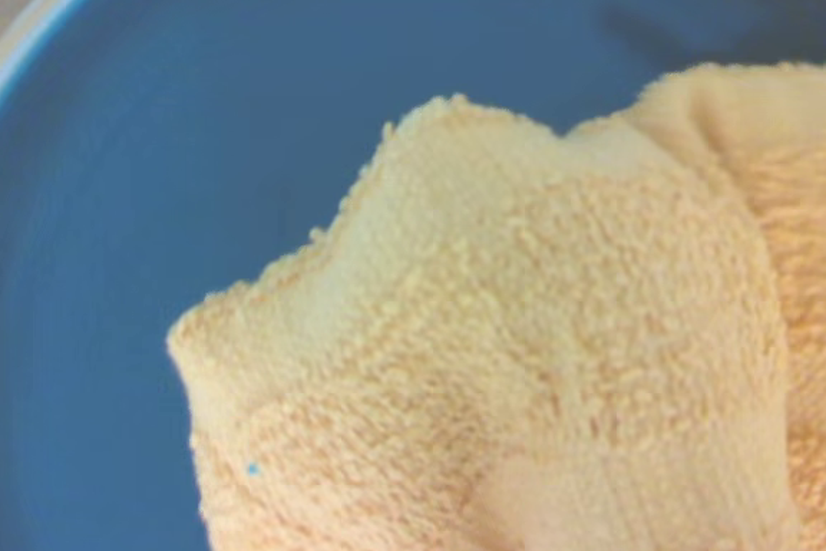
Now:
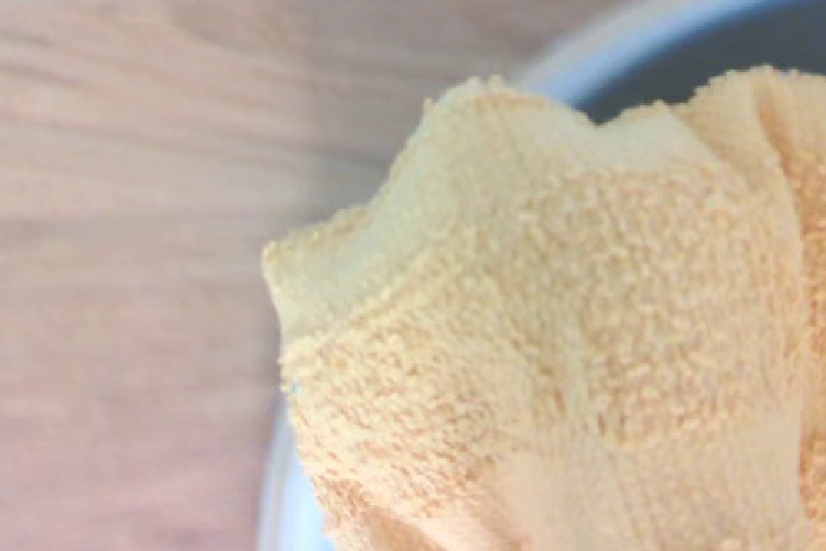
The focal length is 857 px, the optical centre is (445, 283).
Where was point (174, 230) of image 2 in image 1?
out of view
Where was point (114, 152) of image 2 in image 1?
out of view
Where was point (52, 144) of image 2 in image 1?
out of view
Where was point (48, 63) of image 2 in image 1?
out of view
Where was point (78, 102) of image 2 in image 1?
out of view
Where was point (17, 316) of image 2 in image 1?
out of view
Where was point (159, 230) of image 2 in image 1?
out of view
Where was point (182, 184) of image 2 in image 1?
out of view
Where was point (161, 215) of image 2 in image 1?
out of view
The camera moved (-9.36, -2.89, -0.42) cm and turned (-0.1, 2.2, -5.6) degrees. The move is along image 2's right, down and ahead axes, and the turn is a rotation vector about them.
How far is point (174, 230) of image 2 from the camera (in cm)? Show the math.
Match in image 1: out of view, so can't triangulate
Depth by eye ≈ 19.4 cm
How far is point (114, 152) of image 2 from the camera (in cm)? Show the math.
Match in image 1: out of view, so can't triangulate
Depth by eye ≈ 19.5 cm
